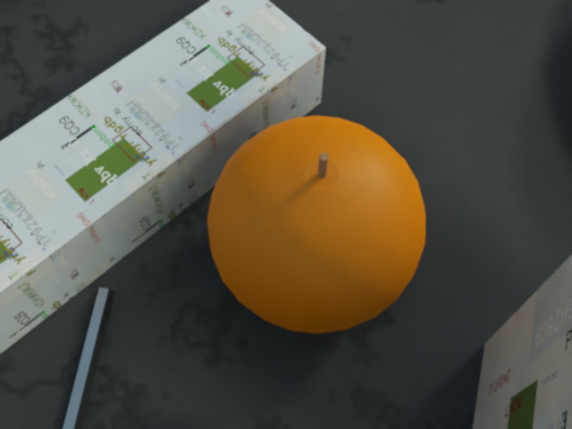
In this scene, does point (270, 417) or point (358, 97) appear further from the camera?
point (358, 97)

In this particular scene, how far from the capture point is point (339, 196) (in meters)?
0.195

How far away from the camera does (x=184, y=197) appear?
0.257 m

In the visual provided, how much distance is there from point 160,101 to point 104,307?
0.075 m

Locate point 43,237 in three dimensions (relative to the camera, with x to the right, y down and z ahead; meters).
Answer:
(-0.078, 0.007, 0.219)

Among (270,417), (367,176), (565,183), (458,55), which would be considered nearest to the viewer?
(367,176)

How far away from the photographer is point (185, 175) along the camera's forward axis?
0.246m

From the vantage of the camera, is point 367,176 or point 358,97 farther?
point 358,97

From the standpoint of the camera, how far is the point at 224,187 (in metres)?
0.209

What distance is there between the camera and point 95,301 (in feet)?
0.793

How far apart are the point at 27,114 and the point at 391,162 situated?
161 mm

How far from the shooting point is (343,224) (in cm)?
19.3

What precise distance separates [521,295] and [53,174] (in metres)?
0.171

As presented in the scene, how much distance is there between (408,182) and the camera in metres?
0.209

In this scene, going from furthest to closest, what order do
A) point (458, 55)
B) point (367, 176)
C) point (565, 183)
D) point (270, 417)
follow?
point (458, 55) → point (565, 183) → point (270, 417) → point (367, 176)

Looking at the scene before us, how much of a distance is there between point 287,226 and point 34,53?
168mm

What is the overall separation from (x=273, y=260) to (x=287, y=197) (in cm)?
1.8

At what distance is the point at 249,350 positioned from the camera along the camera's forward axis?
240 millimetres

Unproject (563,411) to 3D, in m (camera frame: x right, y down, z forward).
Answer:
(0.060, 0.043, 0.149)

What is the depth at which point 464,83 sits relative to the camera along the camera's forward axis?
293mm

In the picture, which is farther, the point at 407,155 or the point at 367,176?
the point at 407,155

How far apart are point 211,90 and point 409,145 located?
86 millimetres

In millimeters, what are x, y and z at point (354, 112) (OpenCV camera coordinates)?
(28, -43, 286)
